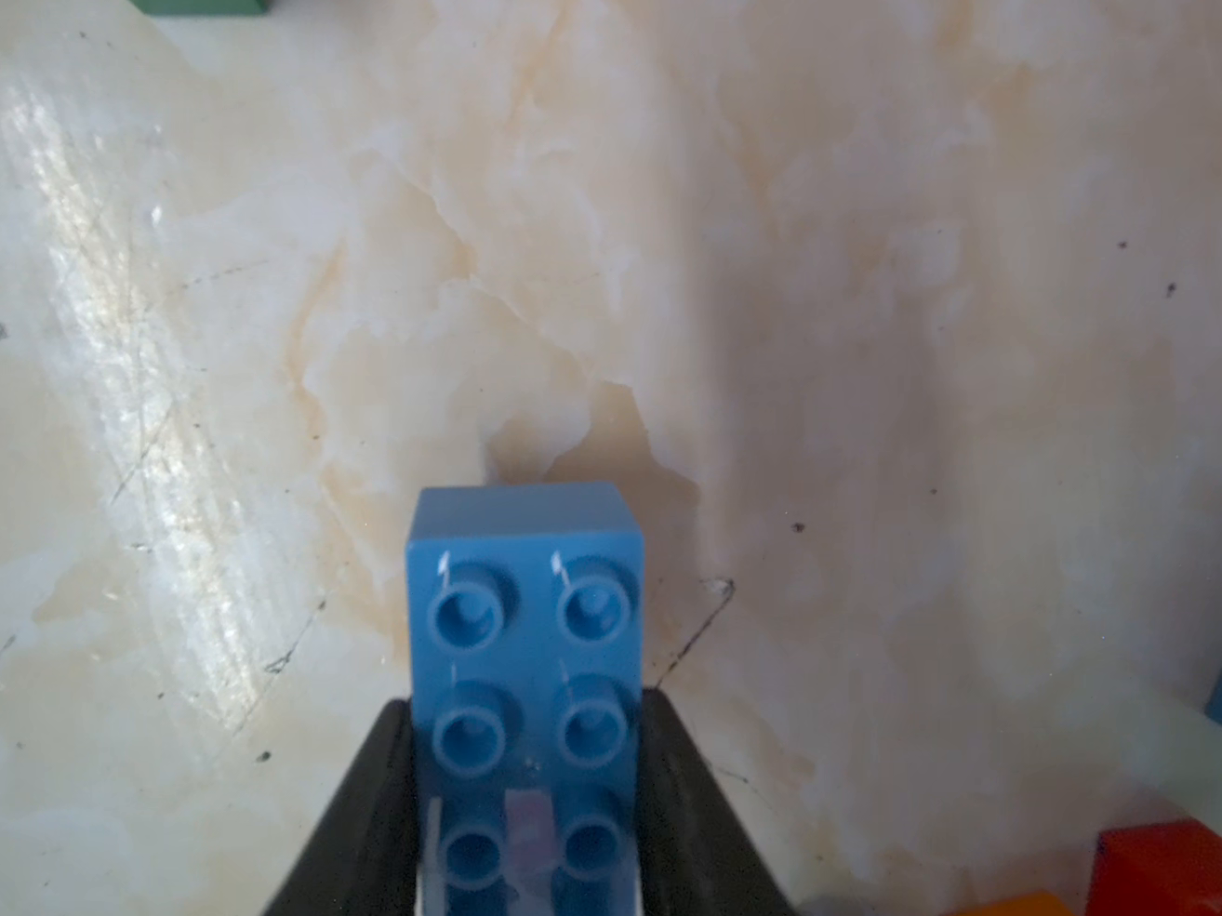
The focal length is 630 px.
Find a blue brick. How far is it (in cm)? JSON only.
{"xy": [523, 558], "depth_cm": 8.2}
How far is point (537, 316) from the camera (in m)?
0.12
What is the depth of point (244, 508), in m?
0.12
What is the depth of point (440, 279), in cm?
11.6
